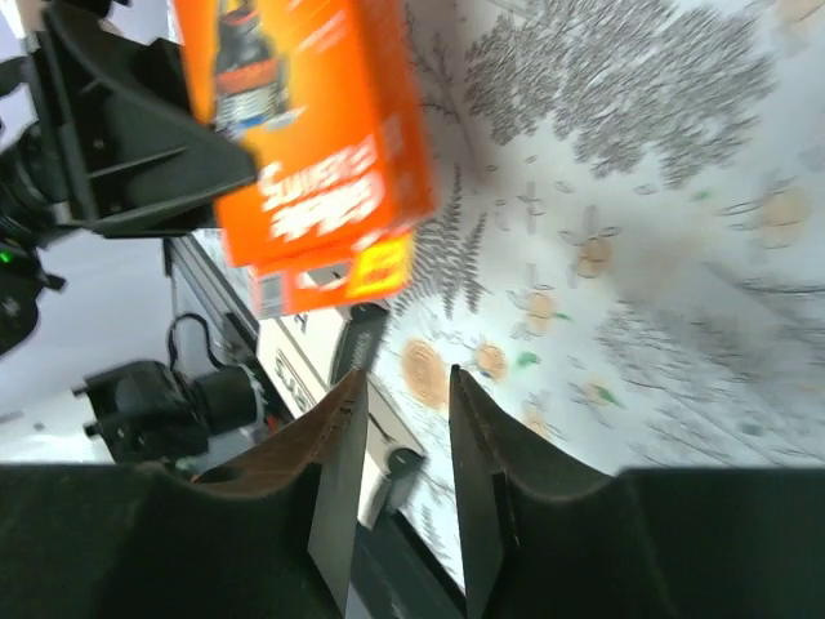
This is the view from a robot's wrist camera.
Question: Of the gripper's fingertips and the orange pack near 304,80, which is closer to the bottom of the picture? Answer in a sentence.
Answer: The gripper's fingertips are nearer the bottom of the picture than the orange pack near 304,80.

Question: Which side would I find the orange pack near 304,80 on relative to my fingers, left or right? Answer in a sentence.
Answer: The answer is left.

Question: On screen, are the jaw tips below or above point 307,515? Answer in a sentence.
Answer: In the photo, the jaw tips are above point 307,515.

